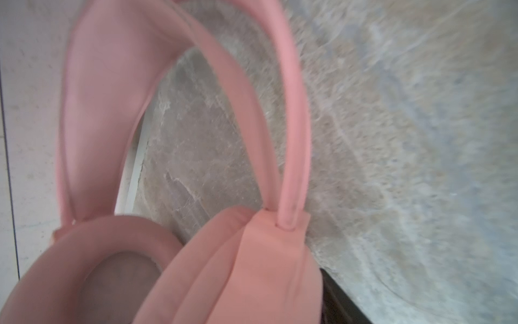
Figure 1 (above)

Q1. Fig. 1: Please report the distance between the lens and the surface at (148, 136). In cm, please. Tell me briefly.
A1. Somewhere near 15.7 cm.

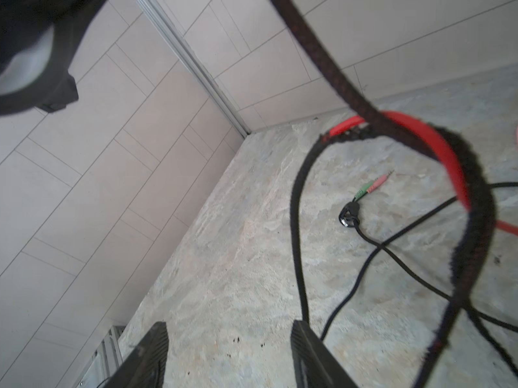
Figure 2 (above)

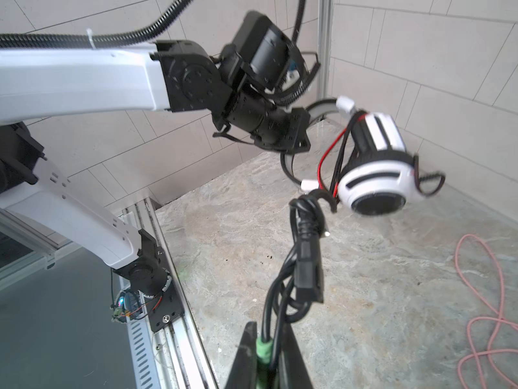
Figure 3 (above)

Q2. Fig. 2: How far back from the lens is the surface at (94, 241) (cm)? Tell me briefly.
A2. 52.5 cm or so.

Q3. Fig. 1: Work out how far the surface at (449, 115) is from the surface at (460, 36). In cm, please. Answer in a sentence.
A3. It comes to 2.7 cm.

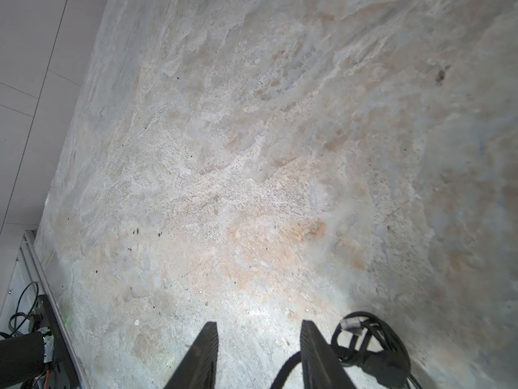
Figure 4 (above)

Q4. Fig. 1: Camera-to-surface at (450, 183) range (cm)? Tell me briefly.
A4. 8.2 cm or so.

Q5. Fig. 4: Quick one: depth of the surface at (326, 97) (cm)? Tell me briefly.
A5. About 17.3 cm from the camera.

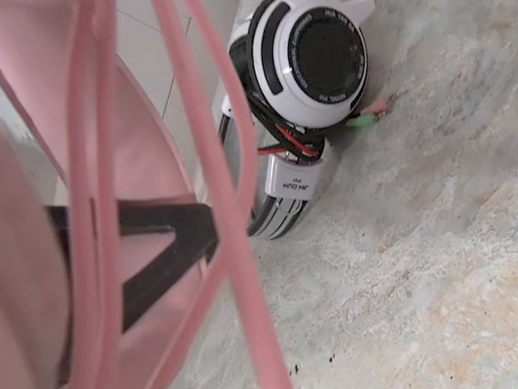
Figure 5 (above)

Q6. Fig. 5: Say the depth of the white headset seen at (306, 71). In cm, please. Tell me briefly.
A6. Maybe 39.8 cm.

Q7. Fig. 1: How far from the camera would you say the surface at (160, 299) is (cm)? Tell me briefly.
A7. 5.7 cm, roughly.

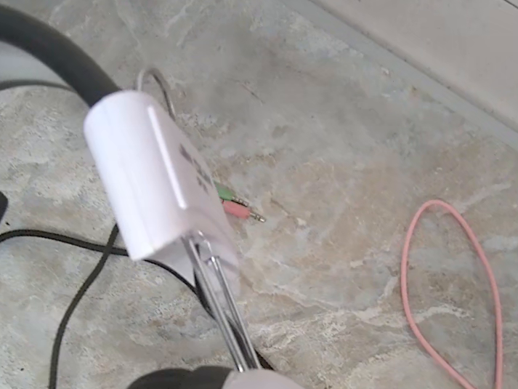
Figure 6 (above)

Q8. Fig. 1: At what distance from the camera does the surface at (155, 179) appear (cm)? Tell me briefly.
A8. 16.1 cm or so.

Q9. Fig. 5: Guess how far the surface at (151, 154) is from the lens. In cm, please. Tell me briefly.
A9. Depth: 23.4 cm.

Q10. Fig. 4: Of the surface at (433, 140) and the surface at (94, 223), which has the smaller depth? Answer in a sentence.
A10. The surface at (433, 140) is nearer.

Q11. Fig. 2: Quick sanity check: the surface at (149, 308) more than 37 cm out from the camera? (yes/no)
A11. Yes

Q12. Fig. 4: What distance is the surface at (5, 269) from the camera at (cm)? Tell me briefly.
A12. Maybe 51.5 cm.

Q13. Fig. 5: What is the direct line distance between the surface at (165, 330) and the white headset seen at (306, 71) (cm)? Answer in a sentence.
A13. My estimate is 23.6 cm.

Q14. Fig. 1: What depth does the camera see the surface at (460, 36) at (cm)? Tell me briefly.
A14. Approximately 7.6 cm.

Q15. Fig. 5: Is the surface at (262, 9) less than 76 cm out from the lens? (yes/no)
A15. Yes

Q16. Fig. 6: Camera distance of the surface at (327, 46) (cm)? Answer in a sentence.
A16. It's 48.7 cm away.

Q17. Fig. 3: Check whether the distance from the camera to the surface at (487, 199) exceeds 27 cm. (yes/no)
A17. Yes

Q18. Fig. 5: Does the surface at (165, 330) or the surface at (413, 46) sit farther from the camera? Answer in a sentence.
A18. The surface at (413, 46) lies farther out.

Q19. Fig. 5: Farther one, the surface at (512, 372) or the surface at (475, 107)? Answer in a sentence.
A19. I'd go with the surface at (475, 107).

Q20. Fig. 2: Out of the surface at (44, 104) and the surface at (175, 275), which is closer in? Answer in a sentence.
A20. The surface at (44, 104) sits closer.

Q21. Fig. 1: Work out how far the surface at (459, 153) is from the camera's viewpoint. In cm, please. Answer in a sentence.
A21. The depth is 8.0 cm.

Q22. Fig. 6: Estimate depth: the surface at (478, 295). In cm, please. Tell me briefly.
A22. Around 38.9 cm.

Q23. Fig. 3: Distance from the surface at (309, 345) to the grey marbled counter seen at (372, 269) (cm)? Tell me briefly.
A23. Roughly 20.6 cm.

